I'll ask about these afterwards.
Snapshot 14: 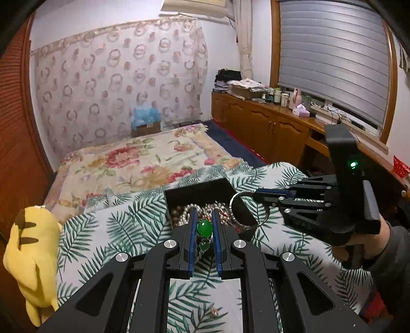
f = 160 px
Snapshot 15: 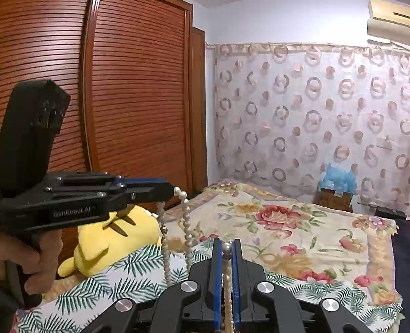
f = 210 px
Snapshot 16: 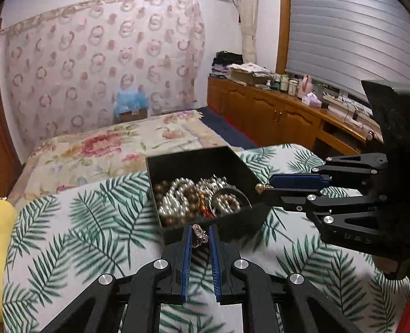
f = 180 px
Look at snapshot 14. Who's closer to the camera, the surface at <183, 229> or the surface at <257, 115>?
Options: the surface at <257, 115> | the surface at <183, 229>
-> the surface at <183, 229>
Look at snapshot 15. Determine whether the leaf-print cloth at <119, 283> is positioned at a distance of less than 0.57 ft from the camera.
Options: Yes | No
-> No
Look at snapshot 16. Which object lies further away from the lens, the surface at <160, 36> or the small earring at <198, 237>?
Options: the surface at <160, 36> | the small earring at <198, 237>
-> the surface at <160, 36>
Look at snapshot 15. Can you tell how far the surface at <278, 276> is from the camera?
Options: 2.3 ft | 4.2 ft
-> 2.3 ft
